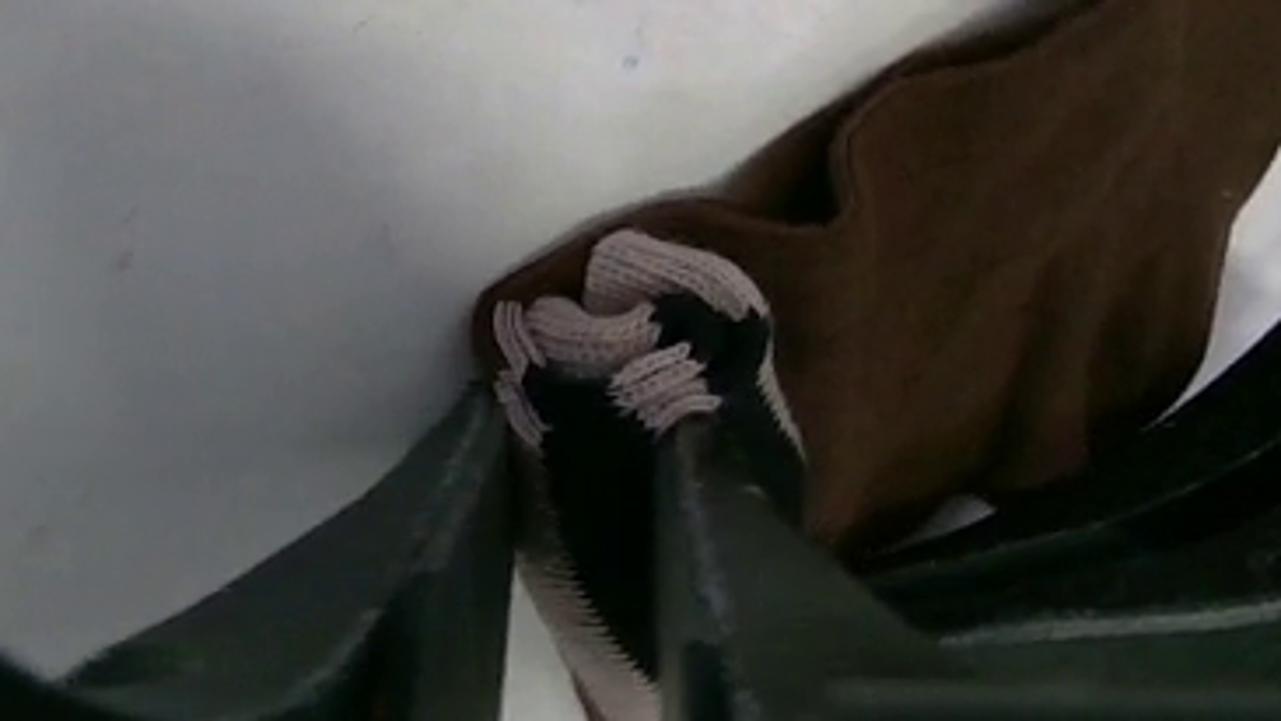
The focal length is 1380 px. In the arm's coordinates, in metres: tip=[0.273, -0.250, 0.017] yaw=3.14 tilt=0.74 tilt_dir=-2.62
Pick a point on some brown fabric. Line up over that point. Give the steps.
Brown fabric: pixel (985, 236)
Where the gripper would land: (588, 416)
Offset right in the picture ≈ 0.064 m
Offset up in the picture ≈ 0.000 m
Picture right, in the arm's axes = (cos(yaw), sin(yaw)) = (cos(3.14), sin(3.14)) = (-1.000, 0.002)
Picture up, in the arm's axes = (-sin(yaw), cos(yaw)) = (-0.002, -1.000)
Move = offset right × picture right + offset up × picture up = 0.064 × (-1.000, 0.002) + 0.000 × (-0.002, -1.000) = (-0.064, 0.000) m
New position = tip + move = (0.273, -0.250) + (-0.064, 0.000) = (0.209, -0.250) m
Length of the move = √((-0.064)² + 0.000²) = 0.064 m
Lined up to begin with (within 0.02 m)? 0.064 ≥ 0.02, so no
